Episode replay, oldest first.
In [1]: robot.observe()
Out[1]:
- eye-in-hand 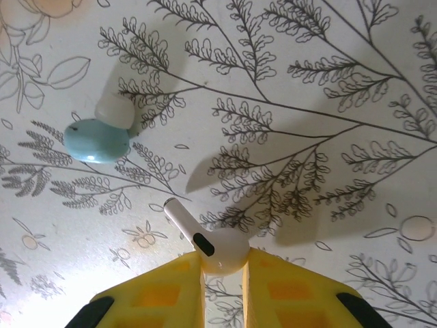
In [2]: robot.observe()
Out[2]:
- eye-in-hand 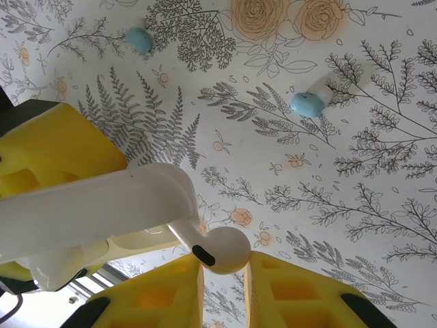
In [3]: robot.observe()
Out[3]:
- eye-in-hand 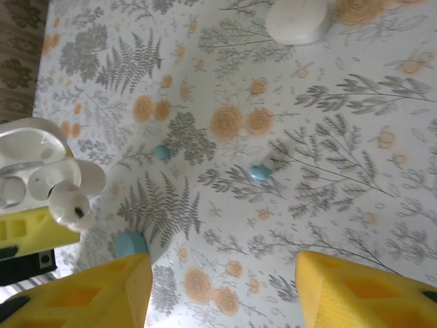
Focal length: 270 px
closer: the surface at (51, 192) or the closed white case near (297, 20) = the surface at (51, 192)
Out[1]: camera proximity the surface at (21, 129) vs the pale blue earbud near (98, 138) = the pale blue earbud near (98, 138)
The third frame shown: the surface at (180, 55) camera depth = 0.356 m
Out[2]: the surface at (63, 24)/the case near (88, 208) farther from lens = the surface at (63, 24)
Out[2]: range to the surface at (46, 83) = 0.280 m
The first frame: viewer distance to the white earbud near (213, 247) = 0.083 m
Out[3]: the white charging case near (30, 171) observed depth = 0.127 m
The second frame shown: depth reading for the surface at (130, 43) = 0.214 m
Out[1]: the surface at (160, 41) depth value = 0.081 m
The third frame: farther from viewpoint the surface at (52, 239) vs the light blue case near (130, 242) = the light blue case near (130, 242)
